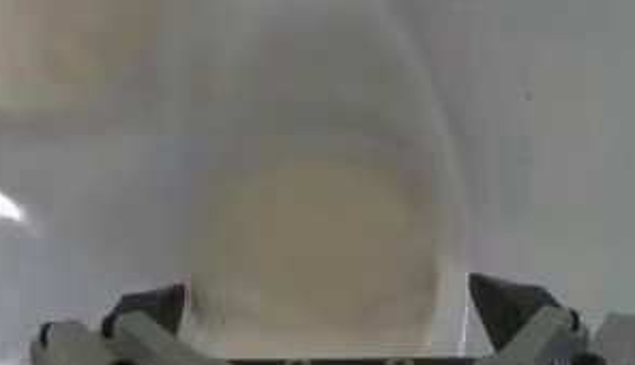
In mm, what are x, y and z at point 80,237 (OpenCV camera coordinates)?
(-79, 18, 237)

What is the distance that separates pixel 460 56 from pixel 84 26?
5.22 inches

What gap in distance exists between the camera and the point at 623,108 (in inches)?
11.32

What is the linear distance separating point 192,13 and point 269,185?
0.07 metres

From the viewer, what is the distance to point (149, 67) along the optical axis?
226 mm

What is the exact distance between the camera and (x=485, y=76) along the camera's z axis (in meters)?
0.27

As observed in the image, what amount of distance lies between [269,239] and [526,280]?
0.339 ft

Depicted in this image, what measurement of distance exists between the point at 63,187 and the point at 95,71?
39mm

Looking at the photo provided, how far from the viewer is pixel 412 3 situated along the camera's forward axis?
25.1 centimetres

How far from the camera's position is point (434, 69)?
258mm

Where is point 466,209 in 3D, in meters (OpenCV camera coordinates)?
(0.056, 0.010, 0.269)

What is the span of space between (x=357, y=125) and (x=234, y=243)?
63 millimetres

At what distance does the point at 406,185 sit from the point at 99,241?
0.355 feet

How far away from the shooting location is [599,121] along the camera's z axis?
0.28m

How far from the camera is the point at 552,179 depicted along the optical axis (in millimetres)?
281

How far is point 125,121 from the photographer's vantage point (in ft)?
0.75

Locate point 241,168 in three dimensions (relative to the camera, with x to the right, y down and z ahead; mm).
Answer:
(-26, -5, 245)

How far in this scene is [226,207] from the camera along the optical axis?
10.10 inches
